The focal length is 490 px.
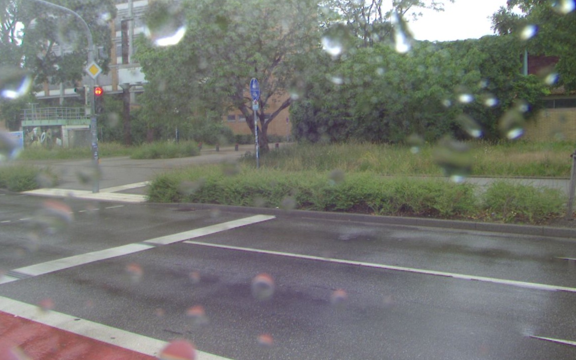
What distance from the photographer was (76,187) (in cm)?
1620

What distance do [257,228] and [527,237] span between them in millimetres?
5480

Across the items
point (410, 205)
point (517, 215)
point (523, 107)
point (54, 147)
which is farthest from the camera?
point (54, 147)

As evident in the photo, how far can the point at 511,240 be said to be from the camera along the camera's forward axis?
7708 mm

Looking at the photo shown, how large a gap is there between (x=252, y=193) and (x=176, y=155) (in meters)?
19.2

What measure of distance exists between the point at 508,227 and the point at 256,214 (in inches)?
191

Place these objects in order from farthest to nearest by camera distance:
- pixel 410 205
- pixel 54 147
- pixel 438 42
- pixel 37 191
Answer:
pixel 54 147
pixel 438 42
pixel 37 191
pixel 410 205

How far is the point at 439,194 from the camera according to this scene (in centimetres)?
938

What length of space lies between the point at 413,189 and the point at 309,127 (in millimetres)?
20252

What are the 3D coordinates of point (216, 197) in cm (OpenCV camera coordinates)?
(-170, 39, 1164)

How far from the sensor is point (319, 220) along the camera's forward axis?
32.1 ft

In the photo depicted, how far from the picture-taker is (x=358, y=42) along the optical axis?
61.5ft

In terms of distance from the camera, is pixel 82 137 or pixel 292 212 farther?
pixel 82 137

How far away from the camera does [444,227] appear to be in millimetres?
8647

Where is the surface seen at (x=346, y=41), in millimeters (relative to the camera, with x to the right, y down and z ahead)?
(2233, -5125, 18643)

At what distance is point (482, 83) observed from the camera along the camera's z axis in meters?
25.5

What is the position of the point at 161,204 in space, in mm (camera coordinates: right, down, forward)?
(-3139, 594, 12190)

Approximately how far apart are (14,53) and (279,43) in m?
31.6

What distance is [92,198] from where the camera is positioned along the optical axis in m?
13.8

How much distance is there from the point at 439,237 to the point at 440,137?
18129mm

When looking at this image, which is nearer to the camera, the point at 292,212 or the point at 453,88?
the point at 292,212

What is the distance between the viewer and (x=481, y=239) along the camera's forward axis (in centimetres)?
771

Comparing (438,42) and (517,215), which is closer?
(517,215)
